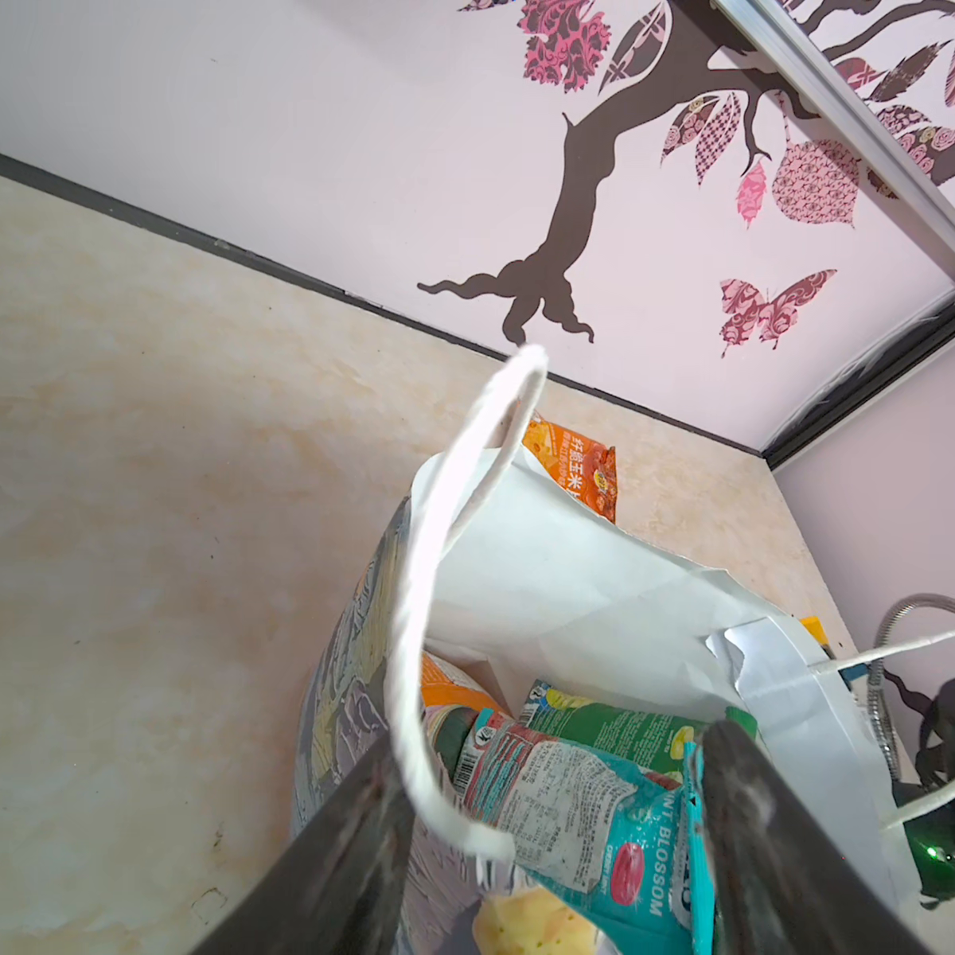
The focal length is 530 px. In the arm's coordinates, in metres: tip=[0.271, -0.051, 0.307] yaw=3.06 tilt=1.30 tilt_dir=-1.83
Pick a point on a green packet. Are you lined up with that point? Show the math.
Green packet: pixel (645, 738)
Going straight down, the gripper lands at: (242, 941)
Gap right in the picture ≈ 0.143 m
Gap up in the picture ≈ 0.068 m
Picture right, in the arm's axes = (cos(yaw), sin(yaw)) = (cos(3.06), sin(3.06)) = (-0.997, 0.082)
Picture up, in the arm's axes = (-sin(yaw), cos(yaw)) = (-0.082, -0.997)
Move = gap right × picture right + gap up × picture up = 0.143 × (-0.997, 0.082) + 0.068 × (-0.082, -0.997) = (-0.148, -0.056) m
Target = tip + move = (0.271, -0.051) + (-0.148, -0.056) = (0.123, -0.107) m
Distance to move = √((-0.148)² + (-0.056)²) = 0.158 m
Lined up (within 0.02 m)? 0.158 ≥ 0.02, so no
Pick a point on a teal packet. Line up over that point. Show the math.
Teal packet: pixel (592, 817)
Going straight down, the gripper lands at: (242, 941)
Gap right in the picture ≈ 0.091 m
Gap up in the picture ≈ 0.025 m
Picture right, in the arm's axes = (cos(yaw), sin(yaw)) = (cos(3.06), sin(3.06)) = (-0.997, 0.082)
Picture up, in the arm's axes = (-sin(yaw), cos(yaw)) = (-0.082, -0.997)
Move = gap right × picture right + gap up × picture up = 0.091 × (-0.997, 0.082) + 0.025 × (-0.082, -0.997) = (-0.093, -0.017) m
Target = tip + move = (0.271, -0.051) + (-0.093, -0.017) = (0.178, -0.068) m
Distance to move = √((-0.093)² + (-0.017)²) = 0.095 m
Lined up to begin with (within 0.02 m)? 0.095 ≥ 0.02, so no
